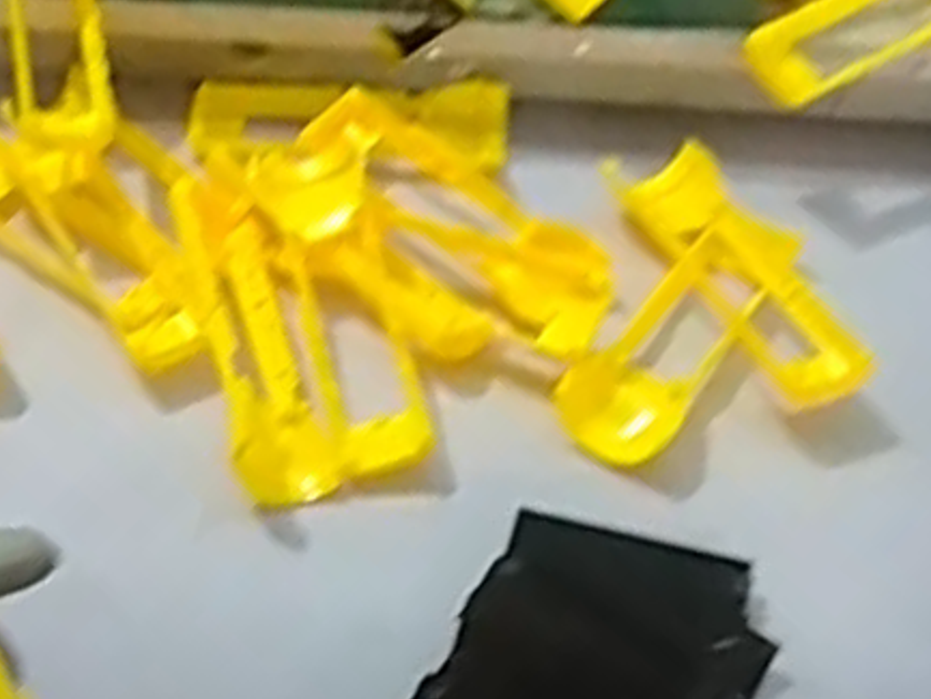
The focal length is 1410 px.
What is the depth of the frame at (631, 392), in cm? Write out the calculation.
Edge pixels: (732, 266), (567, 434)
True span ≈ 10.7 cm
Apparent span = √((732 - 567)² + (434 - 266)²) = 235 px
Depth = focal length × true span / apparent span = 1410 × 10.7 / 235 = 64.2 cm
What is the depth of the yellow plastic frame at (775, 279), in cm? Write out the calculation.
Edge pixels: (612, 163), (825, 404)
True span ≈ 15.0 cm
Apparent span = √((825 - 612)² + (404 - 163)²) = 322 px
Depth = focal length × true span / apparent span = 1410 × 15.0 / 322 = 65.7 cm
